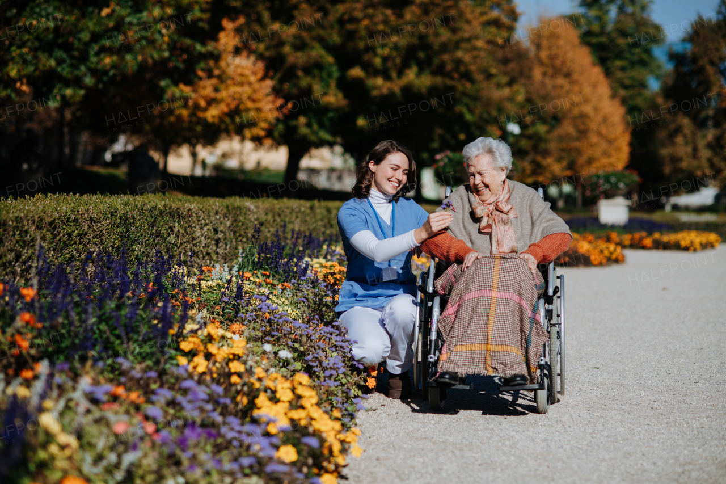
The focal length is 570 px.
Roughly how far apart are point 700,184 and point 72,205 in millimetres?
40905

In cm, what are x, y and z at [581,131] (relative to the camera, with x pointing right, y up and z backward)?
(1150, 579, -3017)

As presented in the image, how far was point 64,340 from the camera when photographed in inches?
104

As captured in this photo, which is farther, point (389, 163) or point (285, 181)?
point (285, 181)

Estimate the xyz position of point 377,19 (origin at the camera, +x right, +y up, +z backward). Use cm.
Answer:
(42, 648, -1669)

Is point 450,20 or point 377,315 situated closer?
point 377,315

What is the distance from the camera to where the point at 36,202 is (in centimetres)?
402

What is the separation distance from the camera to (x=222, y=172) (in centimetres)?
3188

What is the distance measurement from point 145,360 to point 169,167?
39.8 meters

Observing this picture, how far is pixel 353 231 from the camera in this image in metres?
3.77

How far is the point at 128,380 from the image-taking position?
245cm

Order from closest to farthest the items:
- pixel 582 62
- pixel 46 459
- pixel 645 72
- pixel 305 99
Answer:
1. pixel 46 459
2. pixel 305 99
3. pixel 582 62
4. pixel 645 72

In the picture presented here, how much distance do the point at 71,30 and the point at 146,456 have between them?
990 cm

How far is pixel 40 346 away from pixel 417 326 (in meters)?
2.09

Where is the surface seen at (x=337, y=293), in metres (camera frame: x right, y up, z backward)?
(-0.22, -0.43, -4.80)

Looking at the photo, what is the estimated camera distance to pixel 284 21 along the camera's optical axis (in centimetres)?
1777

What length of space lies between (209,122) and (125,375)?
12507 mm

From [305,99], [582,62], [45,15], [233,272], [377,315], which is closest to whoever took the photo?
[377,315]

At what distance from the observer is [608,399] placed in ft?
12.9

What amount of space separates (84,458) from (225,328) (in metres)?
1.95

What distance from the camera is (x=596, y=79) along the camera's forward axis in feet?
103

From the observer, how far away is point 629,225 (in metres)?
17.9
